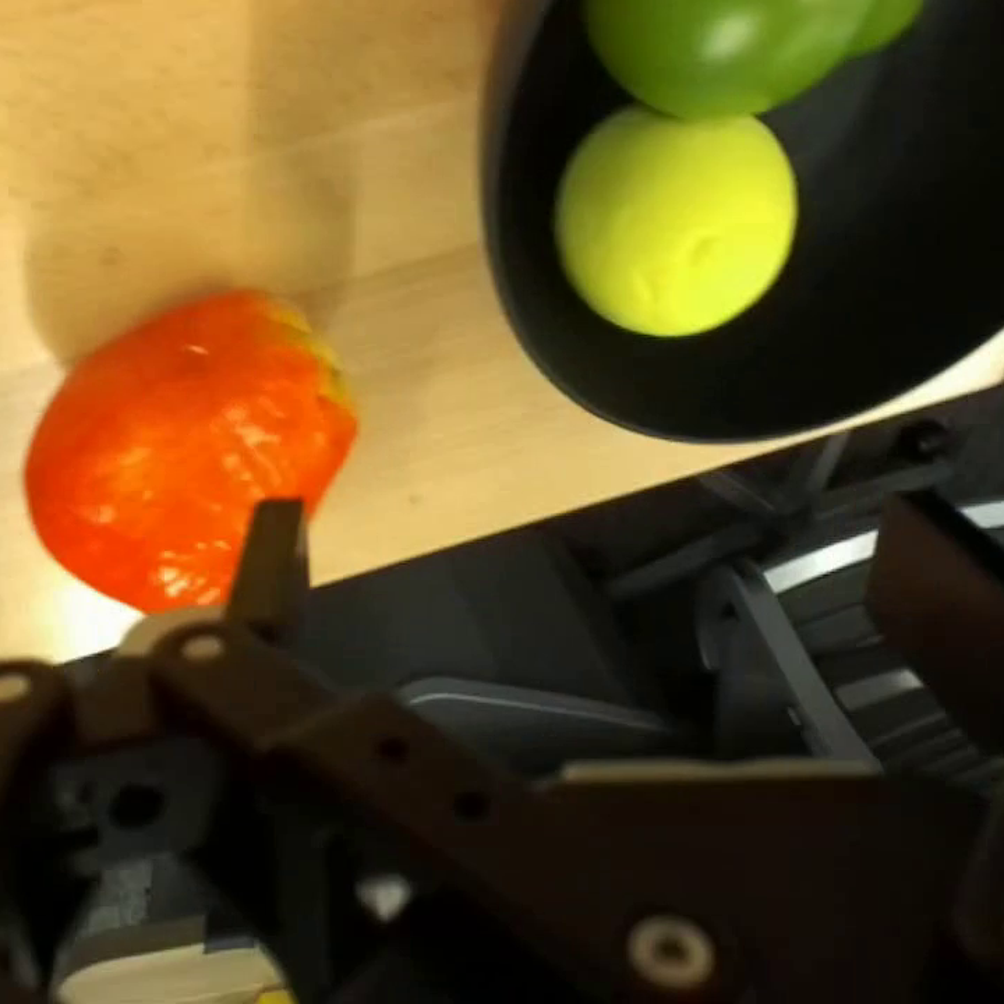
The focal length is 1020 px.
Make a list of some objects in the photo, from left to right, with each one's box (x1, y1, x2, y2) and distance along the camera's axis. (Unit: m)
1. red tomato: [25, 291, 357, 614], 0.238 m
2. yellow ball: [555, 106, 798, 336], 0.243 m

